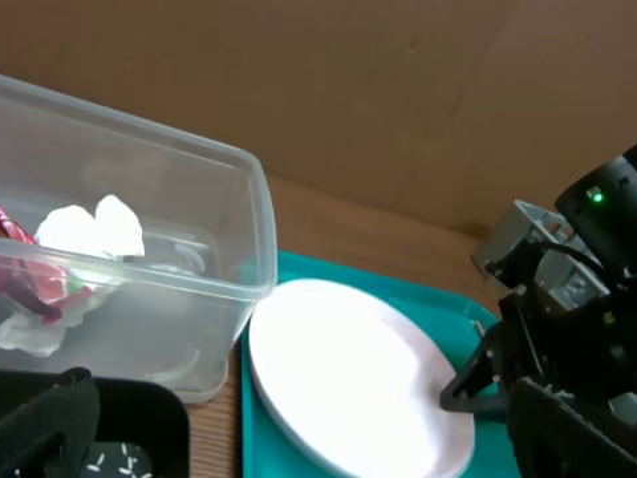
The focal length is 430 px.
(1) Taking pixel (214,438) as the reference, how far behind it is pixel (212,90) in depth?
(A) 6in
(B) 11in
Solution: B
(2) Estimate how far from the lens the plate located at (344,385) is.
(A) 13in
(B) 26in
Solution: A
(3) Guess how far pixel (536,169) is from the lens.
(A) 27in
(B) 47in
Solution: A
